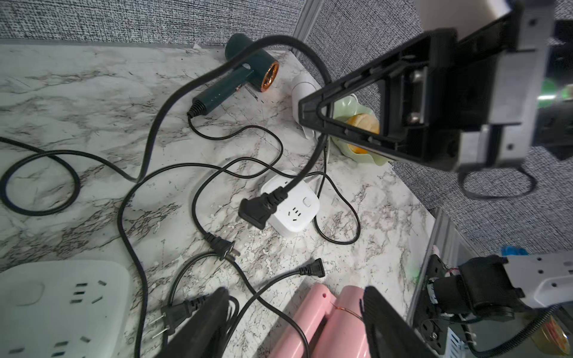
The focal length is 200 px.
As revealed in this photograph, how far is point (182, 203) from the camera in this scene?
0.284 metres

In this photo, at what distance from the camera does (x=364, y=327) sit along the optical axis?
2.63 inches

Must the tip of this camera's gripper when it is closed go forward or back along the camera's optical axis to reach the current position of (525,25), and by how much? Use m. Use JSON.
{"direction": "back", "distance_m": 0.023}

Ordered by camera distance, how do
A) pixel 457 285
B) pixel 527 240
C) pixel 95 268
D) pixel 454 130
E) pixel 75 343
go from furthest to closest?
pixel 527 240, pixel 457 285, pixel 95 268, pixel 75 343, pixel 454 130

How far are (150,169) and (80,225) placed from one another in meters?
0.094

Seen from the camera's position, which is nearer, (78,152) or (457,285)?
(78,152)

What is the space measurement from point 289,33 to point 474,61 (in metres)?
0.749

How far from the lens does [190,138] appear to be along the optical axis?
340 mm

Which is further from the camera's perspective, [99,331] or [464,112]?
[99,331]

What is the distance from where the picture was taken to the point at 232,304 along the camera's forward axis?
255 mm

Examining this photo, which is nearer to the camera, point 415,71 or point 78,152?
point 415,71

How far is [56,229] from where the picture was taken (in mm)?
212

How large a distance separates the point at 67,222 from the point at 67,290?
0.078 meters

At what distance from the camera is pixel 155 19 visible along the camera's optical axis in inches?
16.17

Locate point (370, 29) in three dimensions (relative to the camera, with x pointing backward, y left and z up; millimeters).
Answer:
(-583, -227, 417)

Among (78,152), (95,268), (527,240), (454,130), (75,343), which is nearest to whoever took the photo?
(454,130)

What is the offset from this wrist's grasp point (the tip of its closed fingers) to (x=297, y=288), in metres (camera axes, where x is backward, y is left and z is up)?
(-0.208, -0.007, -0.100)

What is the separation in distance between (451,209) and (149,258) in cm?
78.1

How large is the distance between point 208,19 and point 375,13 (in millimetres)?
450

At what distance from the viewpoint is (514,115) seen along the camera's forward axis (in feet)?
0.256

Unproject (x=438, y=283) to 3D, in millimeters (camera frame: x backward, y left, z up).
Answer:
(-410, -299, -194)

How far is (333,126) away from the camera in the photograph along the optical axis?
0.124 m

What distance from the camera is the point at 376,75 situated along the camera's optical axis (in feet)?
0.362

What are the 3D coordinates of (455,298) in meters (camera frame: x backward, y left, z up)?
(-0.378, -0.308, -0.206)

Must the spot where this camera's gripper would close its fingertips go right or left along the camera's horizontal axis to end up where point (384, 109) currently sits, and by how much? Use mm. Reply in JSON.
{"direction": "right", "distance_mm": 53}

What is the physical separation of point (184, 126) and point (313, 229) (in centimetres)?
28.3

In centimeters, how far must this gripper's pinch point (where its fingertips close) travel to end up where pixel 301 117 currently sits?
9.3
